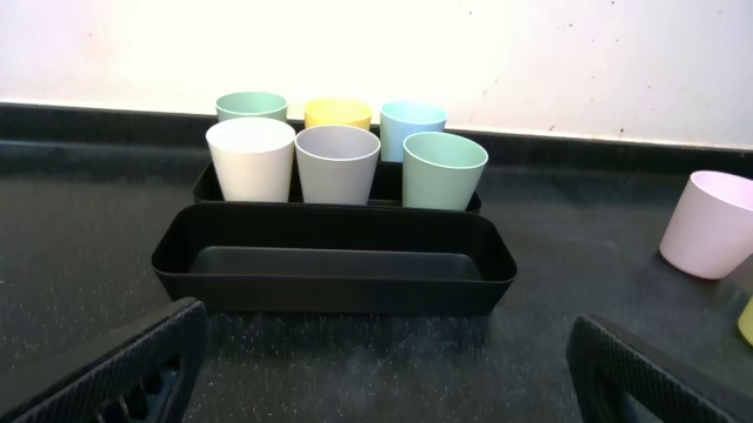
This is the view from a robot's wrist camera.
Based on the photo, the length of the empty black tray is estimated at 27.2 centimeters.
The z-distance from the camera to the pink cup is 34.7 centimeters.
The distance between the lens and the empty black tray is 27.3 centimeters.
